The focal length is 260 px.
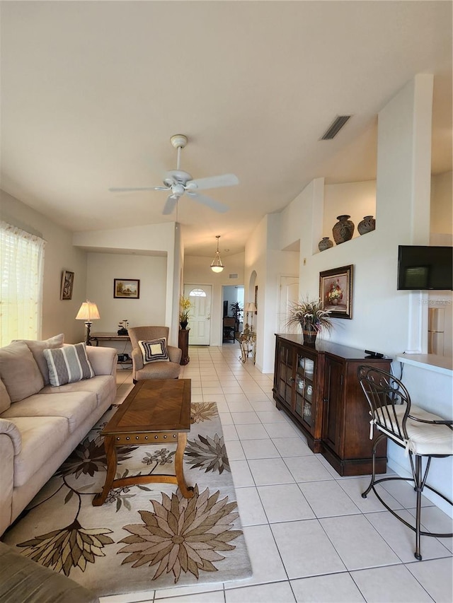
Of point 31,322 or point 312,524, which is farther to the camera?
point 31,322

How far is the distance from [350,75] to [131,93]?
178 cm

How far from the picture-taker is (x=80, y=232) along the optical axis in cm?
509

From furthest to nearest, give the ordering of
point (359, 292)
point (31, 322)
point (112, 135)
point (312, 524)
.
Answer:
point (31, 322) → point (359, 292) → point (112, 135) → point (312, 524)

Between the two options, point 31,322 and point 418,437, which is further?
point 31,322

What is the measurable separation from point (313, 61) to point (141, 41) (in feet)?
4.06

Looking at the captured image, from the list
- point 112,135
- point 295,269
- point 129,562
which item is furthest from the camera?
point 295,269

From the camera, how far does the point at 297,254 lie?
564 centimetres

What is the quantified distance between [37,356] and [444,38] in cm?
446

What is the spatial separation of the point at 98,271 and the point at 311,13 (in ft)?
18.3

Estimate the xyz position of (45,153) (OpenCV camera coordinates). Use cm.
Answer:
(-181, -148, 259)

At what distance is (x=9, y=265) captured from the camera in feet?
10.6

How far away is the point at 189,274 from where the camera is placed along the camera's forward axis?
29.0 ft

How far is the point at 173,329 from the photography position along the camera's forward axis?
538 centimetres

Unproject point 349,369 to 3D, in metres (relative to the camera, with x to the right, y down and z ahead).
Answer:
(1.05, 0.58, 2.22)

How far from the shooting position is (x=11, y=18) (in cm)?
146

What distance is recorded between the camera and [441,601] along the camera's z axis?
1.27 meters

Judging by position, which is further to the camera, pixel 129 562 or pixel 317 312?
pixel 317 312

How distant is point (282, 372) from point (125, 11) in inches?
141

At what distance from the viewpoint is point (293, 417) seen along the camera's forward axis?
3.05 m

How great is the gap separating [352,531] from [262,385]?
9.81ft

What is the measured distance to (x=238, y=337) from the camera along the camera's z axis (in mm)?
9328

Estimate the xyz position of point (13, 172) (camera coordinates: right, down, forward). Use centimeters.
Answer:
(-229, -139, 279)
